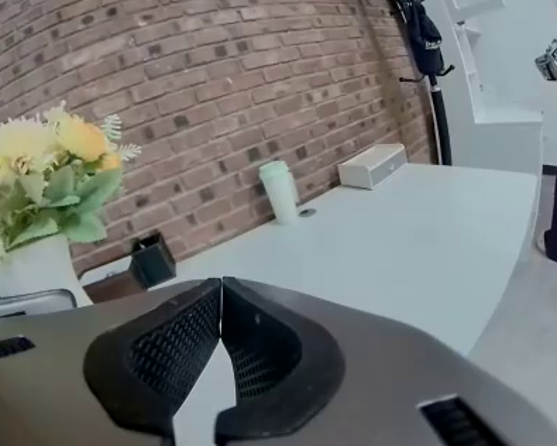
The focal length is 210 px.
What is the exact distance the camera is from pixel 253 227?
0.728m

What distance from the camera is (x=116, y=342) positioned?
0.167 feet

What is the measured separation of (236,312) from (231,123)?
0.612 meters

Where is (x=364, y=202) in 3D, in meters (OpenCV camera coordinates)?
(0.268, -0.057, 0.674)

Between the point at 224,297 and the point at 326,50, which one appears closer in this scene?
the point at 224,297

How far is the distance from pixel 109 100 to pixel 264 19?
59.6 centimetres

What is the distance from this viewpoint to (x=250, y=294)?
0.096 m

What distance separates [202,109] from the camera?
53.3 centimetres

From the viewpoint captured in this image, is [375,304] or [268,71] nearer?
[375,304]

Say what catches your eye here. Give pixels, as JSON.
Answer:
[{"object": "bouquet", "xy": [43, 181]}]

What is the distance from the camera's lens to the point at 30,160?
0.241ft

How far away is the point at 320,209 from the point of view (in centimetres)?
70.9

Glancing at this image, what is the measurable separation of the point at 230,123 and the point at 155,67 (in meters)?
0.285

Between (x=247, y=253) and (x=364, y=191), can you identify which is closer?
(x=247, y=253)

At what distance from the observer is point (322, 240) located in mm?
568

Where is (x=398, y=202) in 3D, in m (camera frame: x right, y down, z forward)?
(0.347, -0.047, 0.612)

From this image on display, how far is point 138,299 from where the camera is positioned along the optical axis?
80 mm

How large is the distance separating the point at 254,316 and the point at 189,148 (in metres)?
0.579
